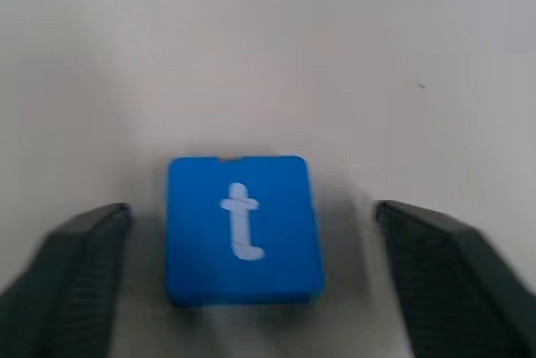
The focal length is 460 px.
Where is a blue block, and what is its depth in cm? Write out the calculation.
Position in the image: (242, 230)
Endpoints: (167, 232), (317, 229)
Apparent span = sqrt((317 - 167)**2 + (232 - 229)**2) = 150 px
Real span ~ 3.0 cm
Depth = focal length * real span / apparent span = 460 * 3.0 / 150 = 9.2 cm
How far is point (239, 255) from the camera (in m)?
0.090
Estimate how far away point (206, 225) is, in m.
0.092
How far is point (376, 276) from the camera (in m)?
0.102
